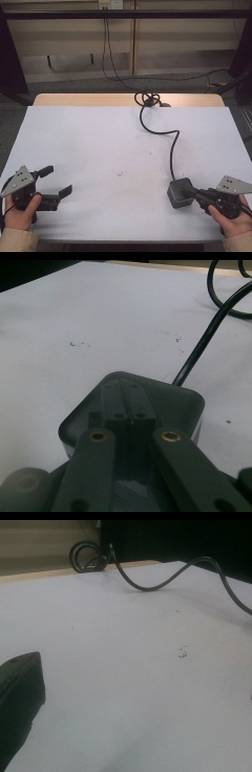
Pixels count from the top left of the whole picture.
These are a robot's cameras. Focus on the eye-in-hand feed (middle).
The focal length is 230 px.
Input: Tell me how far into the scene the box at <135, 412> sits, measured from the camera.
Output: 8.2 cm.
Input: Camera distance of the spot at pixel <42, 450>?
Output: 17.3 cm, roughly.
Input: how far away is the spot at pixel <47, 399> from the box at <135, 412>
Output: Estimated: 15.6 cm.
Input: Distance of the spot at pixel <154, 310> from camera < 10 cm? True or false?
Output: false
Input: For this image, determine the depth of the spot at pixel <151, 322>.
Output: Approximately 31.5 cm.
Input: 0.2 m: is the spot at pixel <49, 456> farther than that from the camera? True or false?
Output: false
